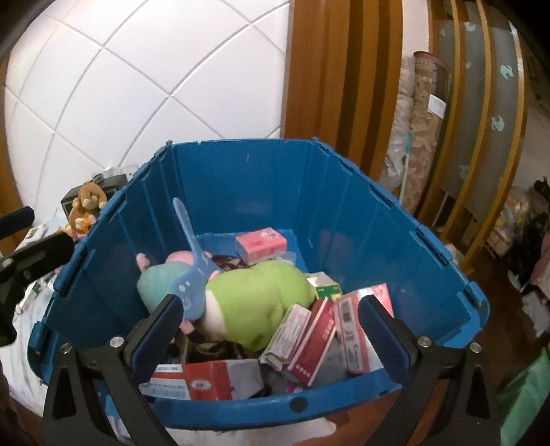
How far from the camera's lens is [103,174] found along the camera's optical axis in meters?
0.604

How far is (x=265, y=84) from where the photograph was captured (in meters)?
0.664

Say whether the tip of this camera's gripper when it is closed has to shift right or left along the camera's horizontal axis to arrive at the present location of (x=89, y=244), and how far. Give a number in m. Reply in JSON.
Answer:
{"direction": "left", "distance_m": 0.188}

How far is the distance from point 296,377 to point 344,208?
297mm

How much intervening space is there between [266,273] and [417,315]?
23.4 cm

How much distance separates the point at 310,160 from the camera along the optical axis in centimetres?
53.0

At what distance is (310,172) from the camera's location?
53.6cm

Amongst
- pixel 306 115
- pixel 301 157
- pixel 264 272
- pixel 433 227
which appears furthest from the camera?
pixel 433 227

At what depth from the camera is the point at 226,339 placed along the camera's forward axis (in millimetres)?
263

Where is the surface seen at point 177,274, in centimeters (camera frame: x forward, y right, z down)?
(27.4, -13.1, 5.7)

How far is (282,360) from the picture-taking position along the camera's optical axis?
0.747 feet

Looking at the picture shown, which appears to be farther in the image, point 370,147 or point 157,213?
point 370,147

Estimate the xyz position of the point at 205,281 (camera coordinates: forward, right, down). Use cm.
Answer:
(29.2, -9.5, 6.9)

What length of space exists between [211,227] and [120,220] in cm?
41.2

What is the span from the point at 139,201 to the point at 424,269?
16.01 inches

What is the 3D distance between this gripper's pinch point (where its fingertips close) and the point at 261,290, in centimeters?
17.2

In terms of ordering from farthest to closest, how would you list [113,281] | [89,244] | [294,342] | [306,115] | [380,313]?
[306,115] → [294,342] → [113,281] → [89,244] → [380,313]

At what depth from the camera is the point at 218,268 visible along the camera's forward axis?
14.52 inches

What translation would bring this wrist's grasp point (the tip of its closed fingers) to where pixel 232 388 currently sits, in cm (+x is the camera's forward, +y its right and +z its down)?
(5.5, -4.3, 13.3)

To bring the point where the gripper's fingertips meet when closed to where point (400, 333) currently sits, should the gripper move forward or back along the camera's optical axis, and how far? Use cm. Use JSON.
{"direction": "back", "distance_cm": 6.1}

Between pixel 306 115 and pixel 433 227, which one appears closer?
pixel 306 115

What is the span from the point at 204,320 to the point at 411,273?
0.891 ft

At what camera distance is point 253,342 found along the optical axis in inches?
10.09

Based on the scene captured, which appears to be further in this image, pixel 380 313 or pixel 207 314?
pixel 207 314

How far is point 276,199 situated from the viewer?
0.617 meters

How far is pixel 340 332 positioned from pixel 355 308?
0.184 feet

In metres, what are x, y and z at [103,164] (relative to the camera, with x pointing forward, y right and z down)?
(0.659, -0.712, -0.296)
